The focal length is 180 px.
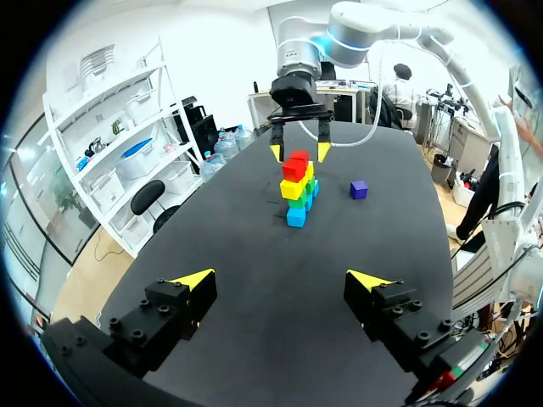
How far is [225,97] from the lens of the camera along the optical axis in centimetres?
224.5

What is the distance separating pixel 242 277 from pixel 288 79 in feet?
1.183

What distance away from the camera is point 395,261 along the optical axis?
0.258 m

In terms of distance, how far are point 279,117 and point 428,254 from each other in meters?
0.409

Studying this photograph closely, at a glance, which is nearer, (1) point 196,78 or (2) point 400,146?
(2) point 400,146

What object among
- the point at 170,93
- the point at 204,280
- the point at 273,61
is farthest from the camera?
the point at 273,61

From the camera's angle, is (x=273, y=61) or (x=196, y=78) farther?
(x=273, y=61)

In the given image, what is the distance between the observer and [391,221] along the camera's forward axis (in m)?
0.323

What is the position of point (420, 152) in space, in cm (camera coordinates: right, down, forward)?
(54.2, -21.3, 50.6)

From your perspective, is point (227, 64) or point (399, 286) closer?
point (399, 286)

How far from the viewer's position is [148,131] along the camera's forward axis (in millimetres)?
1446

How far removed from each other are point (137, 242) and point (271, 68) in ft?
11.888

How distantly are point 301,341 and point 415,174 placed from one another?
1.726 feet

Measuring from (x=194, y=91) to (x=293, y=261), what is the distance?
247.4 centimetres

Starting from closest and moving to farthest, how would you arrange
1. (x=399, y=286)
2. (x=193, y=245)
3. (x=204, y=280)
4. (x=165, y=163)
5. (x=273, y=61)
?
(x=399, y=286) → (x=204, y=280) → (x=193, y=245) → (x=165, y=163) → (x=273, y=61)

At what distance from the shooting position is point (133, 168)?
1109 mm

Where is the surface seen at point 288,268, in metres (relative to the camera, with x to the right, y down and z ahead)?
(0.016, 0.105, 0.294)

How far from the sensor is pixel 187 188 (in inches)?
64.93

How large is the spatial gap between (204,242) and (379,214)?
0.384 meters

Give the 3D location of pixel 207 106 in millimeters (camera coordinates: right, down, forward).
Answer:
(-1001, -1402, 2048)

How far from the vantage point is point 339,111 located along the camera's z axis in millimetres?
2213

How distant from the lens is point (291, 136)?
0.715 m

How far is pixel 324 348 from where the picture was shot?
18.5cm
